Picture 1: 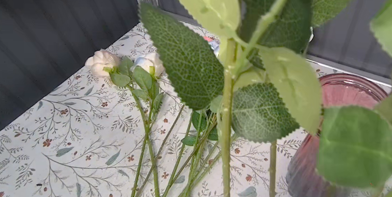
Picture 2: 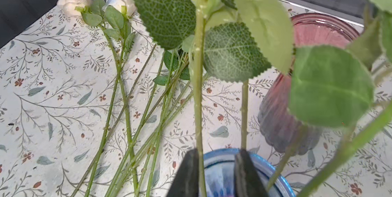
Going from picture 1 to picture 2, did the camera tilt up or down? down
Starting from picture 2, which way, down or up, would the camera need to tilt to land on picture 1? up
